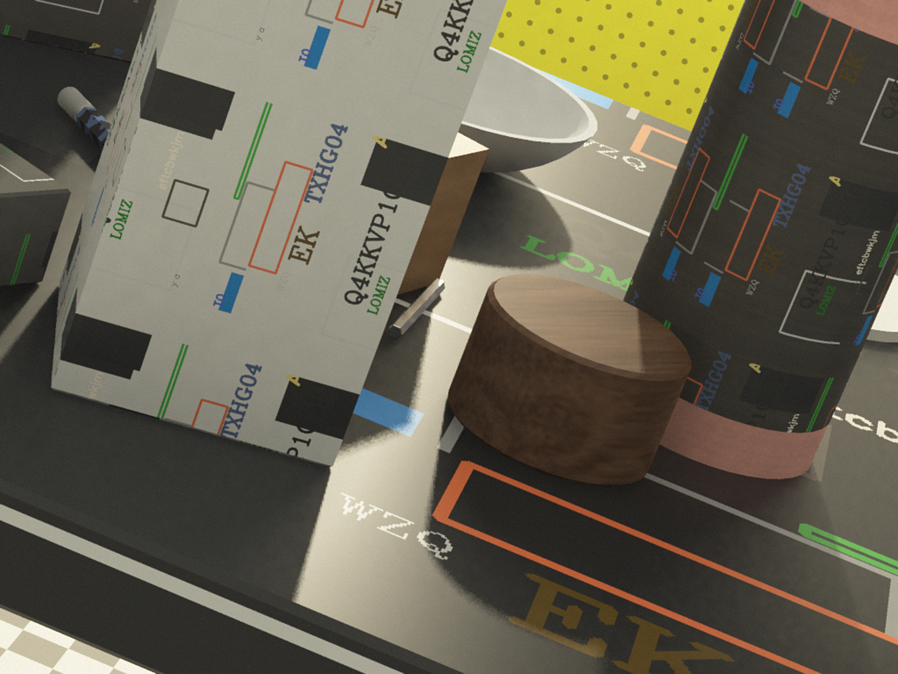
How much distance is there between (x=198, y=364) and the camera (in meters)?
0.689

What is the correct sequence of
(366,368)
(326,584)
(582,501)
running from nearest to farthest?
(326,584) < (366,368) < (582,501)

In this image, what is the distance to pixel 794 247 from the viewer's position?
2.526 ft

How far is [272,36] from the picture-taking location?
2.159ft

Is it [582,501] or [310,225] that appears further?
[582,501]

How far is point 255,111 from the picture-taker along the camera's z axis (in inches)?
26.18

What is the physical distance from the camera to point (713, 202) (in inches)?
30.61

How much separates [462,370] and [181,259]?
0.110 meters

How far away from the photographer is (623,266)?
3.038 feet

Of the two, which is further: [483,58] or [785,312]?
[785,312]

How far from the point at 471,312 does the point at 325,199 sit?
0.552 ft

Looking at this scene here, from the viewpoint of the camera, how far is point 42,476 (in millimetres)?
646

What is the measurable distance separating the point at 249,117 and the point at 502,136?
26.7cm

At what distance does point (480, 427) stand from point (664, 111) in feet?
7.593

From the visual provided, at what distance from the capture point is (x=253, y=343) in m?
0.688

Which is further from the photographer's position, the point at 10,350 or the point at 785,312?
the point at 785,312

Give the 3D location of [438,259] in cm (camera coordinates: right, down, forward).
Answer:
(-0.3, -2.3, 84.3)

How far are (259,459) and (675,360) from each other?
0.126 m

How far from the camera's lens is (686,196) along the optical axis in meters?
0.787

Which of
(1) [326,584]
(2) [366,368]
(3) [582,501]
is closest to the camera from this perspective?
(1) [326,584]

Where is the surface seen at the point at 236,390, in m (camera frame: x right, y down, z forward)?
(-0.052, 0.013, 0.693)

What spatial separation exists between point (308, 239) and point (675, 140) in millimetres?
426

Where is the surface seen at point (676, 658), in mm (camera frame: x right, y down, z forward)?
(54, 76, 675)
